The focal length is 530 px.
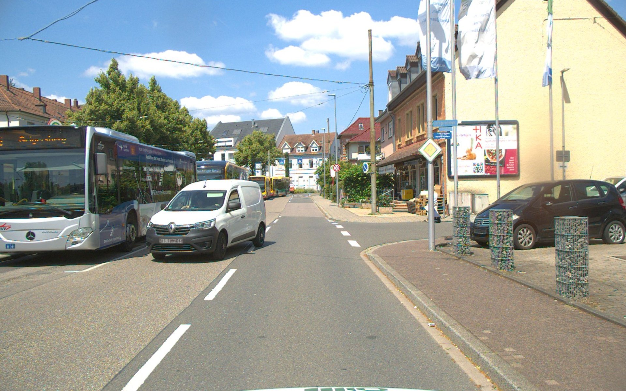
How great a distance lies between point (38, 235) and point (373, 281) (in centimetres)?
725

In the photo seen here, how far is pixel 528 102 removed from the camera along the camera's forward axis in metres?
27.9

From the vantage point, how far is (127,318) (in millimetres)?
6415

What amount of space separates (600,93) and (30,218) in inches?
1088

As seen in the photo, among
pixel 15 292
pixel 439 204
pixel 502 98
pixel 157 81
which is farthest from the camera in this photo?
pixel 157 81

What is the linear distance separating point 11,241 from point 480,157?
22493 millimetres

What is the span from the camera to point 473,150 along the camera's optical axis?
27.6 m

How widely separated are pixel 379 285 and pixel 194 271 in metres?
3.72

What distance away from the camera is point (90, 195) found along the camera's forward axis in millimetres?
11315

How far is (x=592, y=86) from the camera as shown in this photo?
28.1m

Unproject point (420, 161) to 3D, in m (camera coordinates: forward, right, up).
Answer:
(33.36, 6.51, 1.88)

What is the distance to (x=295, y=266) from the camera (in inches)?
423

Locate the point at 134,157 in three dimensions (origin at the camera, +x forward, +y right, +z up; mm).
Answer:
(14405, -5021, 905)

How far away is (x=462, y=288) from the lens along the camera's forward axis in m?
7.71

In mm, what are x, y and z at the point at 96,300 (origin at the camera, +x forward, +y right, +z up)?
(7586, -3195, -1486)

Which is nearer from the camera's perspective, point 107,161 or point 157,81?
point 107,161

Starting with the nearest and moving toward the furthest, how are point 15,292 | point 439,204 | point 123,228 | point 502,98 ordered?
point 15,292 < point 123,228 < point 439,204 < point 502,98

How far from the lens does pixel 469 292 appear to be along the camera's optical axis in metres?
7.35

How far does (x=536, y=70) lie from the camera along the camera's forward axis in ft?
91.2

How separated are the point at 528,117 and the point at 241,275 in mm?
22664

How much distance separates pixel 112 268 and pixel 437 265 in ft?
21.3

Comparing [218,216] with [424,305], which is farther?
[218,216]

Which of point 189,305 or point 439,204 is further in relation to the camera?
point 439,204
